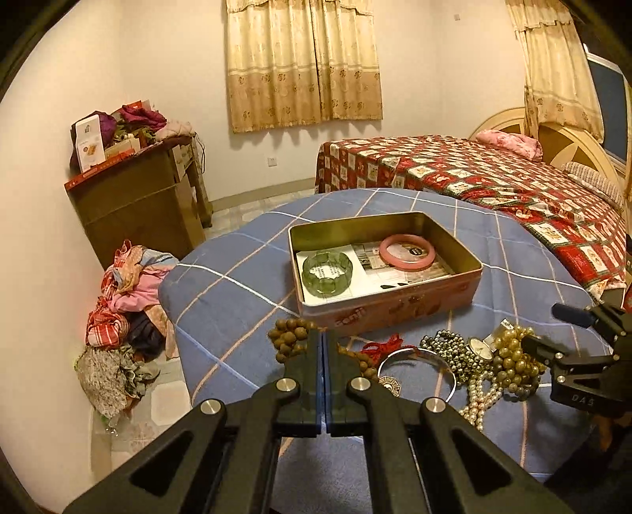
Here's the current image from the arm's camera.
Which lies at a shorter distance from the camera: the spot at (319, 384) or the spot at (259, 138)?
the spot at (319, 384)
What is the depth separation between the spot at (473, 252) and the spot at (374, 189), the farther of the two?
0.197m
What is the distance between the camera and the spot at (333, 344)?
0.106m
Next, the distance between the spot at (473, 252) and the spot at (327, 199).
0.296m
